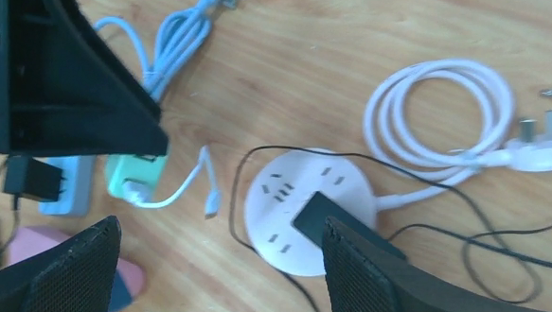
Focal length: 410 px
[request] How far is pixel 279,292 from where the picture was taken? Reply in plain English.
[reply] It's 0.332 m away.
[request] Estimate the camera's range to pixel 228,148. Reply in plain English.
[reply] I'd say 0.384 m.
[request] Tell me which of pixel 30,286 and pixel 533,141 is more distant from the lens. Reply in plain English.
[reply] Farther: pixel 533,141
